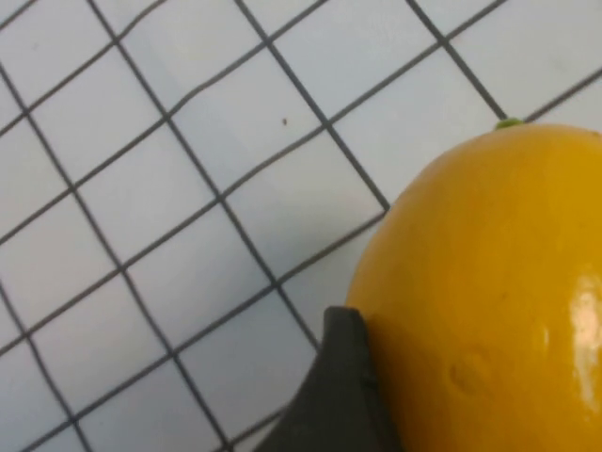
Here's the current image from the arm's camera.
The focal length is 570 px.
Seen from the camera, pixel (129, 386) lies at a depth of 0.221 metres.
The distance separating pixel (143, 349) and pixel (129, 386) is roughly 0.015 metres.
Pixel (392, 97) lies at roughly 0.203 metres from the camera.
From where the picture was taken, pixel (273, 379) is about 0.205 metres away.
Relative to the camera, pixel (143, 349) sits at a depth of 0.221 metres.
